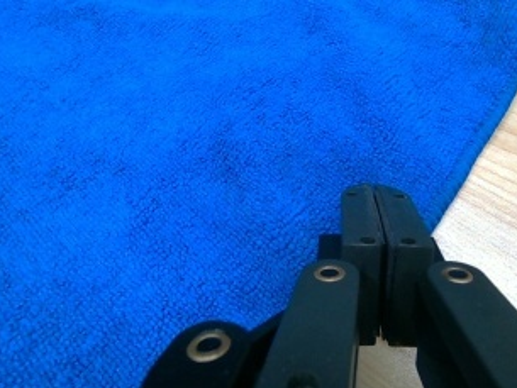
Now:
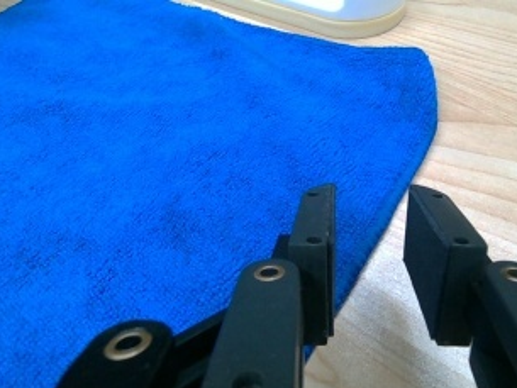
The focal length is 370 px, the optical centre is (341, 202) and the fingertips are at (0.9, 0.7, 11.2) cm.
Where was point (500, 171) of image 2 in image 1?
out of view
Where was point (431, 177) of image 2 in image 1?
[513, 132]
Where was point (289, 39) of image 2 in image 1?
out of view
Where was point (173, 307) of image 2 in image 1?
[225, 247]
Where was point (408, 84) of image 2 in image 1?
[494, 22]
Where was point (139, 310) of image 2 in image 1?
[187, 247]
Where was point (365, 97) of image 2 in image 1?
[440, 33]
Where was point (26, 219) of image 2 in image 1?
[58, 134]
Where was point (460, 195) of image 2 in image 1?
out of view
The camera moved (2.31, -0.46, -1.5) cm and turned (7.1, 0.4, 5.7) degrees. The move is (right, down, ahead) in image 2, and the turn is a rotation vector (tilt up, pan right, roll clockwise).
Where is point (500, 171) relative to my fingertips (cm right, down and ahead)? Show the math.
In image 1: out of view, so can't triangulate
Estimated depth ≈ 15.3 cm
Right of the camera = (x − centre x) × depth ÷ focal length = (500 − 341) × 15.3 ÷ 370 = 6.6 cm
Down from the camera = (y − centre y) × depth ÷ focal length = (171 − 202) × 15.3 ÷ 370 = -1.3 cm
Offset = (right, down, depth) − fingertips = (6.6, -1.3, 15.3) − (0.9, 0.7, 11.2) = (5.7, -2.0, 4.1) cm
Between the fingers? no
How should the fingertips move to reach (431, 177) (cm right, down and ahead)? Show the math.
In image 1: (513, 132)
Lens distortion: small
Without the rotation = (513, 132) rotated by (-7.1, -0.4, -5.7) degrees = (501, 163)
Shift in x = 501 − 431 = 70 px
Pixels from centre = 501 − 341 = 160 px
Depth = (focal length × move right − pixels from centre × move ahead) ÷ shift = (370 × 2.31 − 160 × (-1.5)) ÷ 70 = (854.7 − (-240)) ÷ 70 = 1094.7 ÷ 70 = 15.6 cm
Right of the camera = (x − centre x) × depth ÷ focal length = (431 − 341) × 15.6 ÷ 370 = 3.8 cm
Down from the camera = (y − centre y) × depth ÷ focal length = (177 − 202) × 15.6 ÷ 370 = -1.1 cm
Offset = (right, down, depth) − fingertips = (3.8, -1.1, 15.6) − (0.9, 0.7, 11.2) = (2.9, -1.8, 4.4) cm
Between the fingers? no
